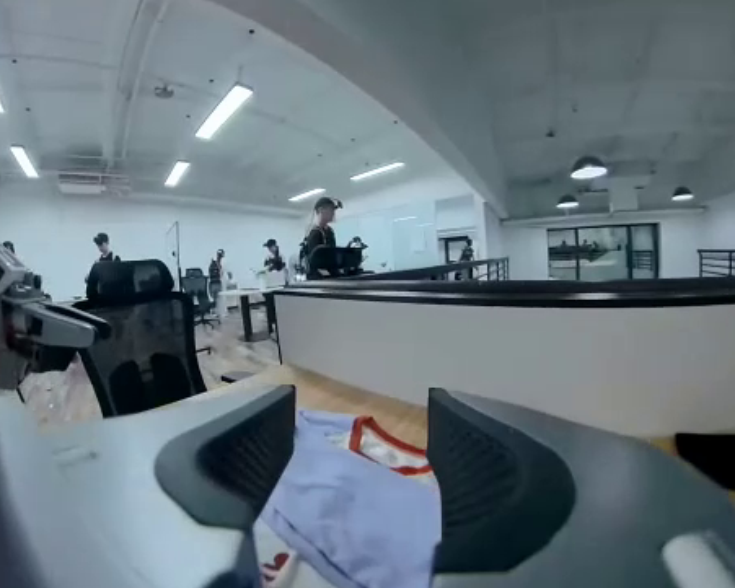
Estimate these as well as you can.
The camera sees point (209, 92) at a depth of 90.8in.
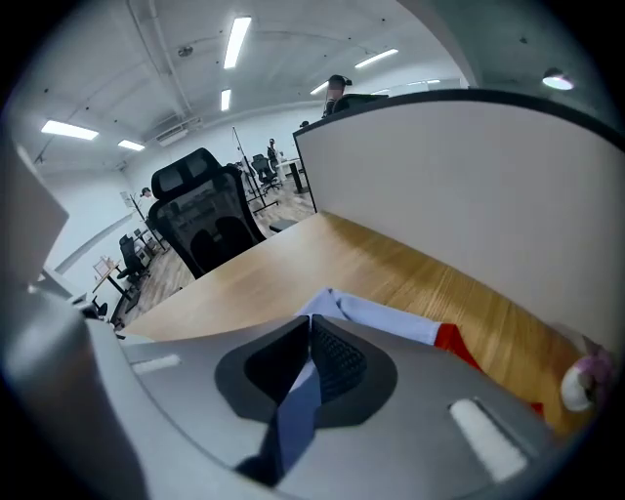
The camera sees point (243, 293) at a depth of 10.5in.
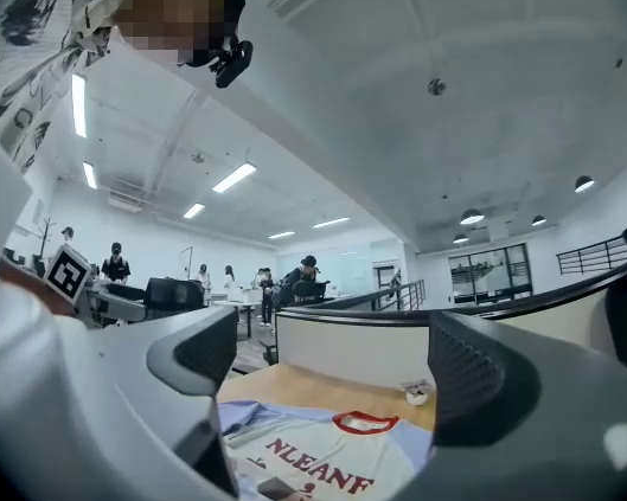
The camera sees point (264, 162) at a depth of 132.4in.
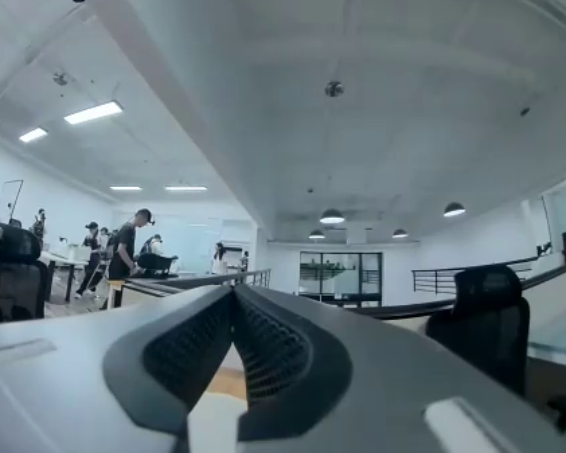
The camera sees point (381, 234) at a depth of 252.1in.
